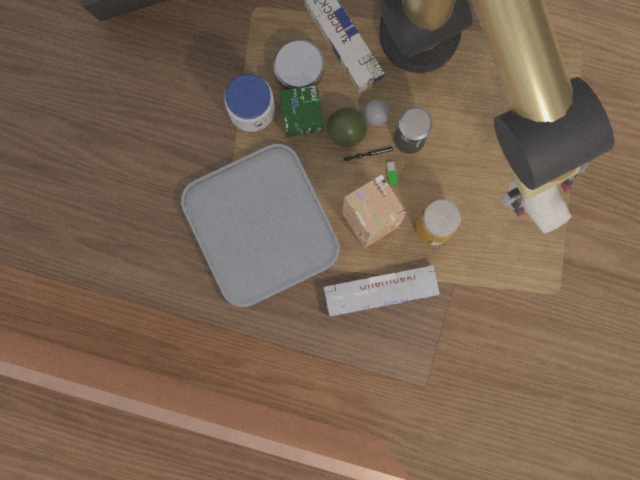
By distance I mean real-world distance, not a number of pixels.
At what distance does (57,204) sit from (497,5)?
88.9 centimetres

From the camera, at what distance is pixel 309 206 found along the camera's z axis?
1.903 metres

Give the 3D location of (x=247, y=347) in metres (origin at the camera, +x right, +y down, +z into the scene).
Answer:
(-0.167, 0.248, 2.630)

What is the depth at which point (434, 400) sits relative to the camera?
261.8cm

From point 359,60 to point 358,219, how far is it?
32.2cm

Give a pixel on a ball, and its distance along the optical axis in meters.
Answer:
[376,113], 1.879 meters

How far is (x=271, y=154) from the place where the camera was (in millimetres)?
1912

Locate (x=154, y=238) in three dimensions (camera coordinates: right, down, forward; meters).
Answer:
(-0.276, -0.002, 1.901)

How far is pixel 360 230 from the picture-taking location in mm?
1779

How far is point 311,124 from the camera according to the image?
6.072 feet

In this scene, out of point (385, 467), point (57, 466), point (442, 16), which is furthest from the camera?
point (57, 466)

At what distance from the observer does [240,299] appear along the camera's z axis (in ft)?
6.191

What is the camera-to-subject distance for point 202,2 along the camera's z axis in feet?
6.372

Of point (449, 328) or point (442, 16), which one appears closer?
point (442, 16)

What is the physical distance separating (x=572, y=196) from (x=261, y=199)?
1.027m

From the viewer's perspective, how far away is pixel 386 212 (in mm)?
1708

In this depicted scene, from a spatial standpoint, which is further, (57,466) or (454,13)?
(57,466)

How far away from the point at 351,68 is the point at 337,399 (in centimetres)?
97.8
